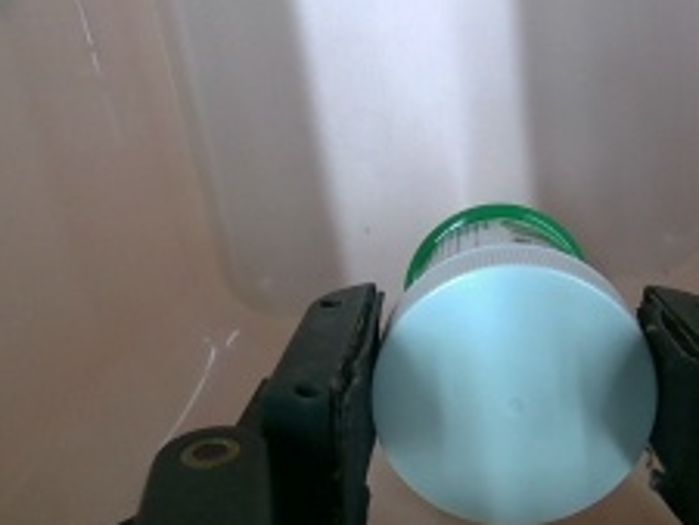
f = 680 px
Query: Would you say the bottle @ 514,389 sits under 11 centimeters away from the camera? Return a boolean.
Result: True
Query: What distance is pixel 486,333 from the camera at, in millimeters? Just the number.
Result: 75
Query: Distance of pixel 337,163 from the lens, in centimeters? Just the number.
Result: 18.9
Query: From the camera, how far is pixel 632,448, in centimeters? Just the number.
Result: 7.5
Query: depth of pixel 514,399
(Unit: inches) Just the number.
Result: 3.0
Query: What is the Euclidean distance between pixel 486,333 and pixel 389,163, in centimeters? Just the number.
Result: 11.8
